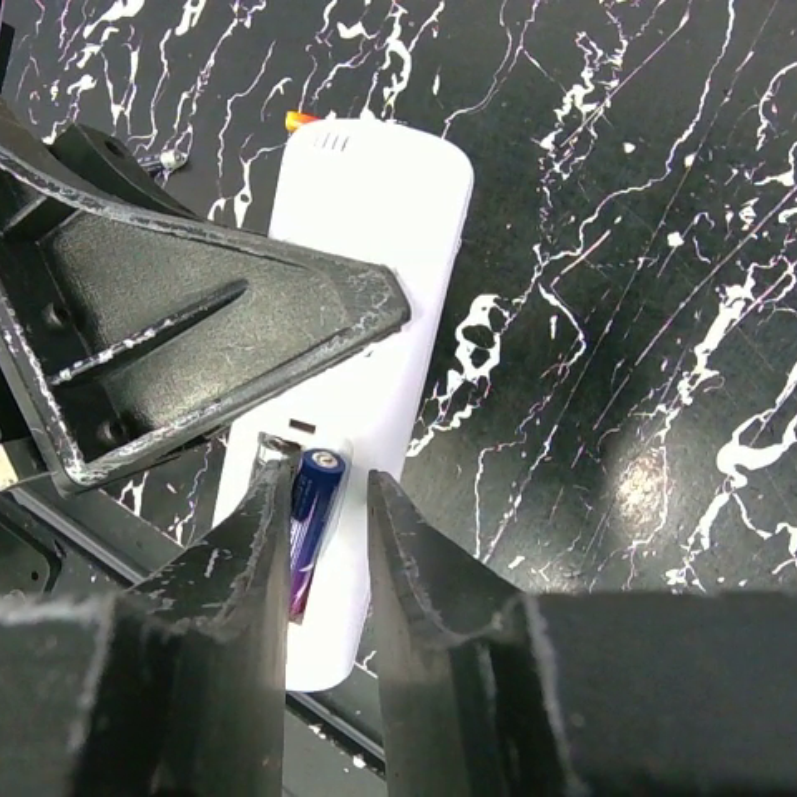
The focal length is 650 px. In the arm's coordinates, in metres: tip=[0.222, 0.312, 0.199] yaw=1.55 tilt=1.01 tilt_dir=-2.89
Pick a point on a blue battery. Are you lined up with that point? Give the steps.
Blue battery: at (319, 474)
Going straight down, the gripper lands at: (343, 489)
Gap right in the image ≈ -0.005 m
Gap up in the image ≈ 0.003 m
Image right, in the arm's axes = (cos(yaw), sin(yaw)) = (cos(1.55), sin(1.55)) = (0.021, 1.000)
Image up, in the arm's axes = (-sin(yaw), cos(yaw)) = (-1.000, 0.021)
Move = gap right * image right + gap up * image up = -0.005 * (0.021, 1.000) + 0.003 * (-1.000, 0.021) = (-0.003, -0.005) m
Goal = tip + move = (0.222, 0.312) + (-0.003, -0.005) = (0.219, 0.307) m
Distance to move = sqrt((-0.003)^2 + (-0.005)^2) = 0.006 m
Lined up (within 0.02 m)? 0.006 < 0.02, so yes
